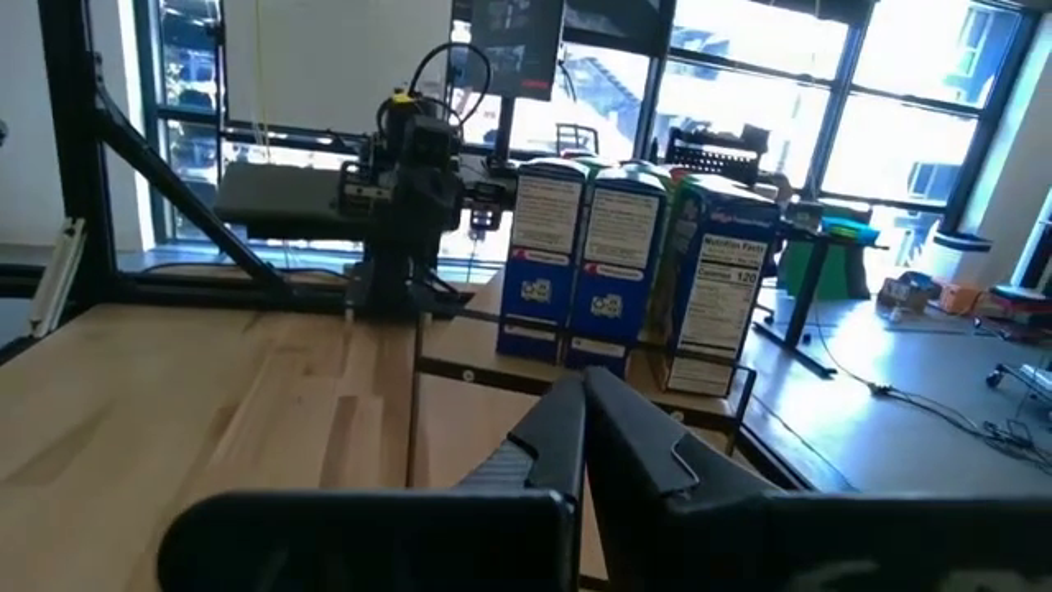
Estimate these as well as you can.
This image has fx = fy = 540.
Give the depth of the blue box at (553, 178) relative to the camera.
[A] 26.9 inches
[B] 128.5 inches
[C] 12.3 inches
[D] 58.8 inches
[C] 12.3 inches
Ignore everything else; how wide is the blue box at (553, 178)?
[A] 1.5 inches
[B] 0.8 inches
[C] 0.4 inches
[A] 1.5 inches
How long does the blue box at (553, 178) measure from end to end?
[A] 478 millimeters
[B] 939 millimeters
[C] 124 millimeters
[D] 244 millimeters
[C] 124 millimeters
